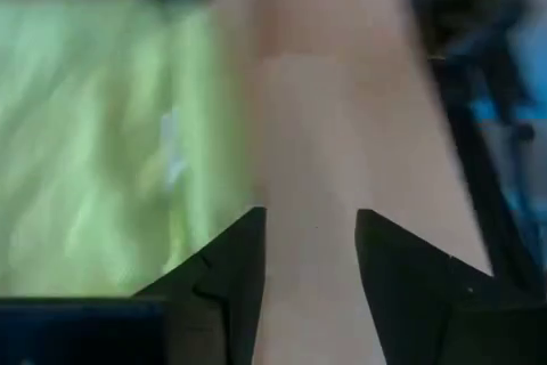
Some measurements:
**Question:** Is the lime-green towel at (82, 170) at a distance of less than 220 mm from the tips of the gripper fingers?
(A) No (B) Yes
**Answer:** (B) Yes

